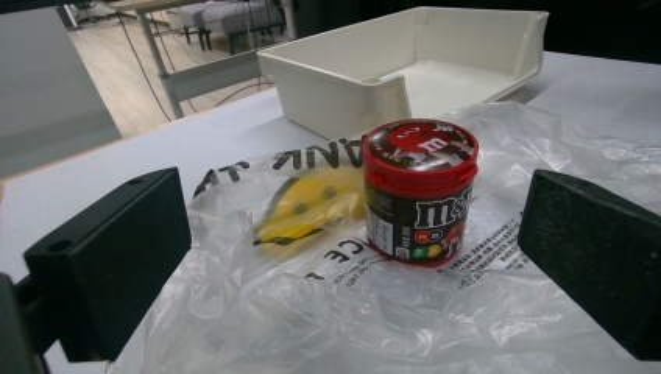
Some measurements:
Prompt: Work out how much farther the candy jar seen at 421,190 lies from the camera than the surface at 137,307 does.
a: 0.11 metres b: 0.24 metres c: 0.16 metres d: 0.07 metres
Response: a

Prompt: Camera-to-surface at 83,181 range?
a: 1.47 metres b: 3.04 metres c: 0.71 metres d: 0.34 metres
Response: d

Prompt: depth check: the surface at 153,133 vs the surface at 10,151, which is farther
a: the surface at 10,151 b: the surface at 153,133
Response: a

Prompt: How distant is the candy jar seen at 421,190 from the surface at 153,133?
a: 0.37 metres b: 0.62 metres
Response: a

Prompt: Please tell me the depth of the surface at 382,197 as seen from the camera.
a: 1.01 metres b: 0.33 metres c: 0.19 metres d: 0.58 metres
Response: c

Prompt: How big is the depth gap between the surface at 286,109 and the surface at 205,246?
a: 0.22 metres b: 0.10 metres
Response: a

